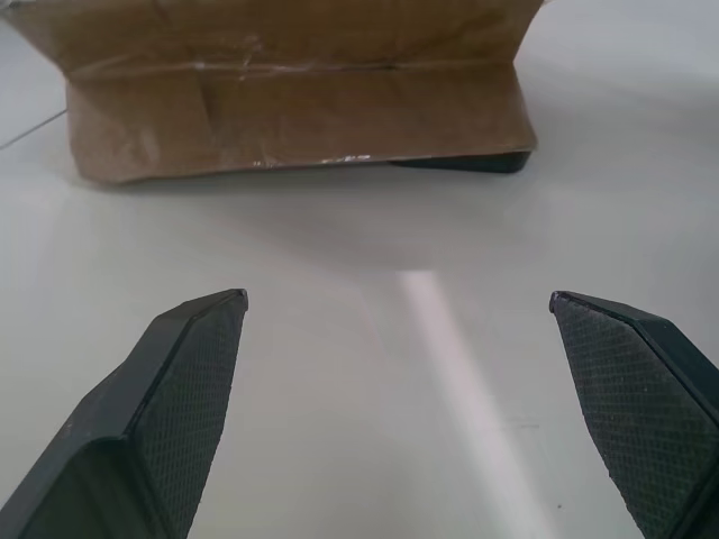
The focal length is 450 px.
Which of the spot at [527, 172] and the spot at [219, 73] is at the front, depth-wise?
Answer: The spot at [219, 73].
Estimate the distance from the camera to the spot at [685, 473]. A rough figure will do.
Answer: Approximately 61 millimetres.
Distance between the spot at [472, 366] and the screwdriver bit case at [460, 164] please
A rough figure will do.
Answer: Approximately 105 millimetres.
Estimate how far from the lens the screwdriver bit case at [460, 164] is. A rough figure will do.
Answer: Approximately 217 millimetres.
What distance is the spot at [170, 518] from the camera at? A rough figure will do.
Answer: Approximately 63 millimetres.
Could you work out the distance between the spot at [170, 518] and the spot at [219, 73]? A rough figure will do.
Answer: Approximately 180 millimetres.
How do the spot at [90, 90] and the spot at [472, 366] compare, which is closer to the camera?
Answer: The spot at [472, 366].
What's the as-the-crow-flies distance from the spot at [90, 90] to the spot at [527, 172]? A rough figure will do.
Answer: Approximately 207 millimetres.
